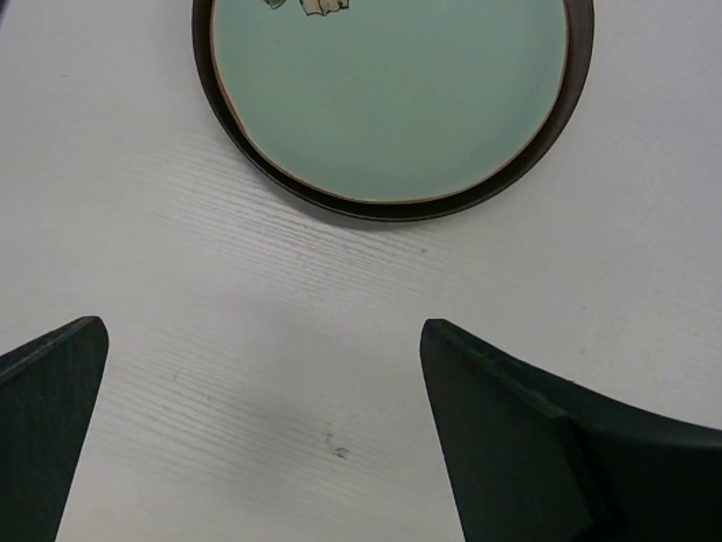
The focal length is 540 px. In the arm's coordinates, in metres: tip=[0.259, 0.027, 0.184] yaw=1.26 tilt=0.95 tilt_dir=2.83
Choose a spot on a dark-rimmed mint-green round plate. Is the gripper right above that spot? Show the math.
Dark-rimmed mint-green round plate: pixel (391, 60)
Spot straight below the gripper: (272, 315)
Offset right in the image: about 0.066 m
Offset up in the image: about 0.146 m
Image right, in the arm's axes = (cos(yaw), sin(yaw)) = (cos(1.26), sin(1.26)) = (0.306, 0.952)
Image up, in the arm's axes = (-sin(yaw), cos(yaw)) = (-0.952, 0.306)
Move = offset right * image right + offset up * image up = 0.066 * (0.306, 0.952) + 0.146 * (-0.952, 0.306) = (-0.119, 0.108) m
Goal = tip + move = (0.259, 0.027) + (-0.119, 0.108) = (0.140, 0.135) m
Length of the move = sqrt((-0.119)^2 + 0.108^2) = 0.161 m
Lined up (within 0.02 m)? 0.161 >= 0.02, so no
